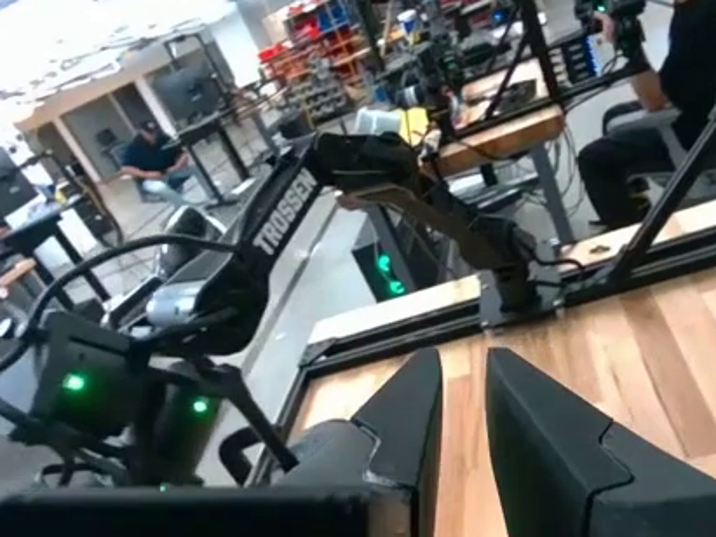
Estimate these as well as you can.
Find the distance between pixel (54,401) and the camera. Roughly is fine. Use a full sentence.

Along the camera's viewing axis, pixel (54,401) is 36 centimeters out.

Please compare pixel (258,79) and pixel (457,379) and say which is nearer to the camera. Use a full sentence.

Looking at pixel (258,79) and pixel (457,379), the camera sits closer to pixel (457,379).

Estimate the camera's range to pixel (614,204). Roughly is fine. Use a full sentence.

From the lens, pixel (614,204) is about 210 centimeters away.

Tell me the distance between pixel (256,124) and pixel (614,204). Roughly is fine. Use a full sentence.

The 3D distance between pixel (256,124) and pixel (614,204) comes to 469 centimeters.

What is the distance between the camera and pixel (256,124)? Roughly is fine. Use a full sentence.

Pixel (256,124) has a depth from the camera of 613 centimeters.

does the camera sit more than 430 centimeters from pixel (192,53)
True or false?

true

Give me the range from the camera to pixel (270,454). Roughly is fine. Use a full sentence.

The estimated depth of pixel (270,454) from the camera is 71 centimeters.

